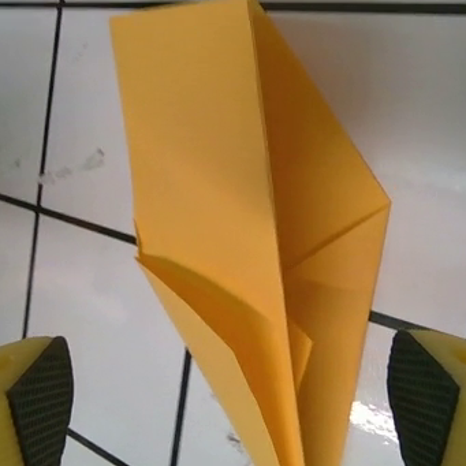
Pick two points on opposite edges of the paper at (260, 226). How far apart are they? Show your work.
Actual span: about 14.6 cm
Edge pixels: (139, 13), (354, 390)
Span in pixels = sqrt((354 - 139)^2 + (390 - 13)^2) = 434 px
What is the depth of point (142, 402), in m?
0.231
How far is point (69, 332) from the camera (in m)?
0.256
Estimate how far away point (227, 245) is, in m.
0.176
